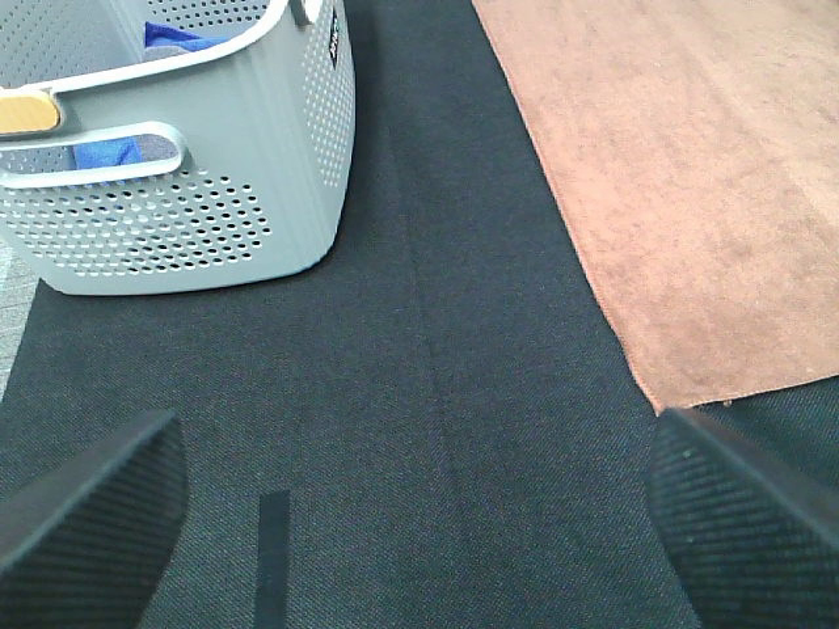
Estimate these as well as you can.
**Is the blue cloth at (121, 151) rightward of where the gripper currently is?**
No.

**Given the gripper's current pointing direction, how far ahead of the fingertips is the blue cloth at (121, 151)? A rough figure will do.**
About 35 cm.

